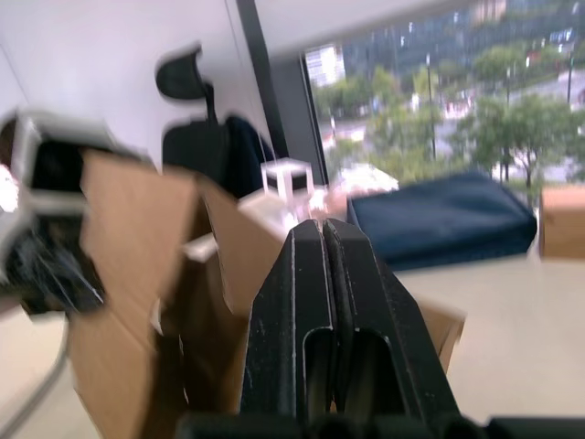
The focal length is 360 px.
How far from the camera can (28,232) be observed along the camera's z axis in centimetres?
17.9

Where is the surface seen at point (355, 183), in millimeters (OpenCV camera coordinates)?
(102, -59, 618)

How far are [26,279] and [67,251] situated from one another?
0.088 ft

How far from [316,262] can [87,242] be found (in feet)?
0.43

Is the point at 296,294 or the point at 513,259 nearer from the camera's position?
the point at 296,294

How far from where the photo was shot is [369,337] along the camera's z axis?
6.0 centimetres

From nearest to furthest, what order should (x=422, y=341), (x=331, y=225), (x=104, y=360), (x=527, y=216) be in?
(x=422, y=341) < (x=331, y=225) < (x=104, y=360) < (x=527, y=216)

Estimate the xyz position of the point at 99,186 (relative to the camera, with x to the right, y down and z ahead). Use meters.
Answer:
(-0.086, -0.014, 0.155)

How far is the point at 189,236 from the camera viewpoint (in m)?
0.10

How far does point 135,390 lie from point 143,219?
0.06m

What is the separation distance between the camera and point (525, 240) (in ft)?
1.30

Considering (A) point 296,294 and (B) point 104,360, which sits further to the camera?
(B) point 104,360

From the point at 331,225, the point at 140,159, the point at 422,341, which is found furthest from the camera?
the point at 140,159

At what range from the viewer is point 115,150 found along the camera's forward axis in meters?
0.20

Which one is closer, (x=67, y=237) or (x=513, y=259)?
(x=67, y=237)

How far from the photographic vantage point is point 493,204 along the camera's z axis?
0.42 meters

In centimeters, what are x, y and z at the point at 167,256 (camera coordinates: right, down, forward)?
(-3.9, 1.2, 10.8)

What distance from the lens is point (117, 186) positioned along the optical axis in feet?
0.47

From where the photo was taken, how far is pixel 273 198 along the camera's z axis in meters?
0.71

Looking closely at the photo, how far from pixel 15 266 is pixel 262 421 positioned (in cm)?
18.6

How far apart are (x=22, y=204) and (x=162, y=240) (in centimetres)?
12.5

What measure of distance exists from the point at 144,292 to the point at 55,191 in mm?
114

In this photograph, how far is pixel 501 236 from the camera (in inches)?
15.67
